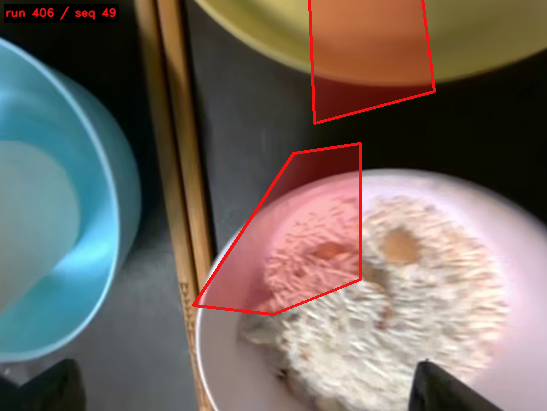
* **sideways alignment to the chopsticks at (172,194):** left by 29 millimetres
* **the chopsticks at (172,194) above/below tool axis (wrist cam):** up by 8 millimetres
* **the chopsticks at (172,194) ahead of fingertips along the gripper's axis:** 105 millimetres
